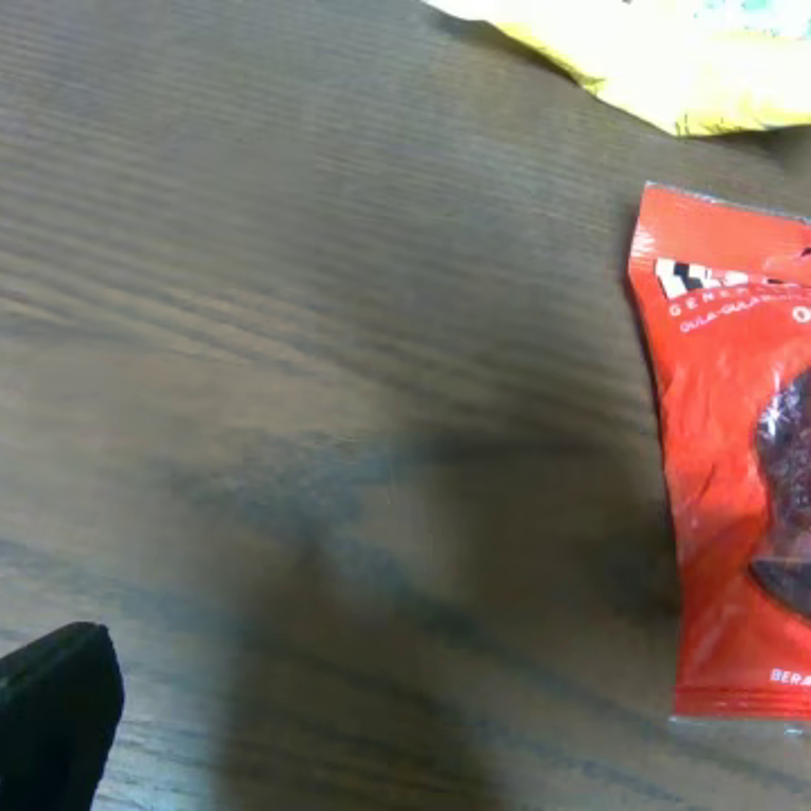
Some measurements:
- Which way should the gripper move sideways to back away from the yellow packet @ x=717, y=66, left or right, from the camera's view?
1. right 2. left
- 2
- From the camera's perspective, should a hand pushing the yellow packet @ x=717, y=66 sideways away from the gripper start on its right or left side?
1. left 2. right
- 1
